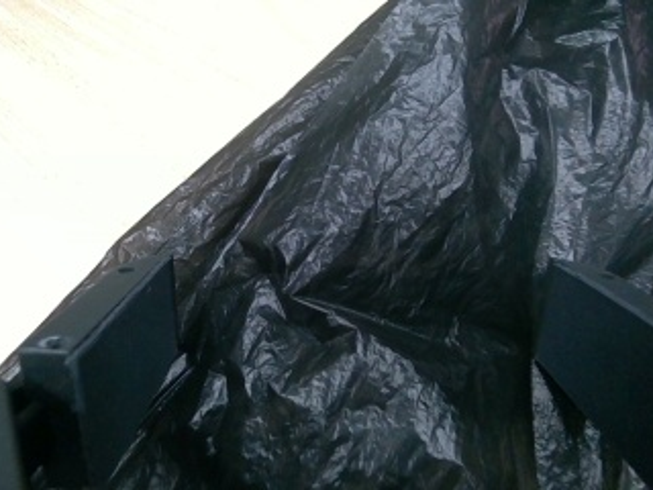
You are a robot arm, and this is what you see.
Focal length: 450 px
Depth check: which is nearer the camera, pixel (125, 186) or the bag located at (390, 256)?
The bag located at (390, 256) is closer to the camera.
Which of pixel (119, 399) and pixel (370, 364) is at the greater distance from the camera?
The farther one is pixel (370, 364).
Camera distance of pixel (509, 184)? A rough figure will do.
That's 10 cm.
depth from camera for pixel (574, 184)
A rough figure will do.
That's 10 cm.
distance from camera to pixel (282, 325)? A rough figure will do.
9 cm or so.
